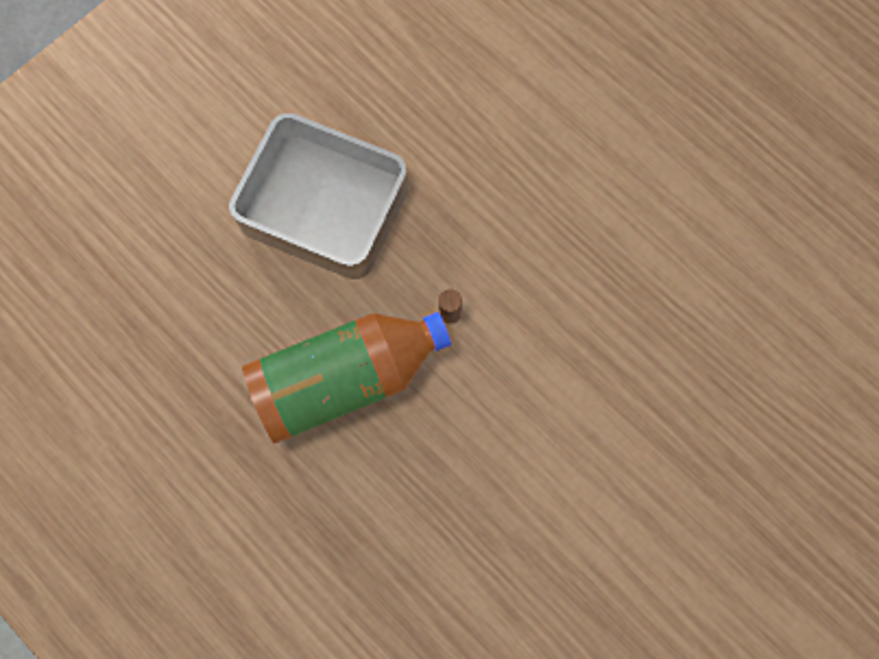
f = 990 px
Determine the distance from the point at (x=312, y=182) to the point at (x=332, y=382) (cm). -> 21.1
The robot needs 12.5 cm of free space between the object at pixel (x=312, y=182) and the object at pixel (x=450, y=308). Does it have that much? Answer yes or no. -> no
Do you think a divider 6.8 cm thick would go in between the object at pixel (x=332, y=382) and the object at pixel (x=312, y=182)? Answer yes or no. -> no
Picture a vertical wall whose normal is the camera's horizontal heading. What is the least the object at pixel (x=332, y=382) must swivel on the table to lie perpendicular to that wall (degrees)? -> 71
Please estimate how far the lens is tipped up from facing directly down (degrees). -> 15
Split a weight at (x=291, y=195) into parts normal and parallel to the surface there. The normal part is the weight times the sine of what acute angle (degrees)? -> 90
